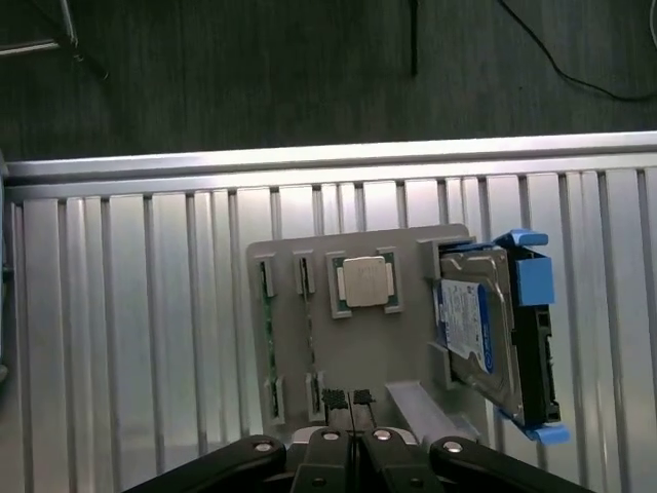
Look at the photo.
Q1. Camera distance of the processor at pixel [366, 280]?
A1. The depth is 36.0 centimeters.

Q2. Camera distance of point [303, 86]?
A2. The depth is 123.8 centimeters.

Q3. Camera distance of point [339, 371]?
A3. The depth is 36.9 centimeters.

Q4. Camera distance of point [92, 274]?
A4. The depth is 37.4 centimeters.

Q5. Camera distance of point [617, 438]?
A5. The depth is 38.6 centimeters.

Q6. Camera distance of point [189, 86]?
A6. The depth is 122.1 centimeters.

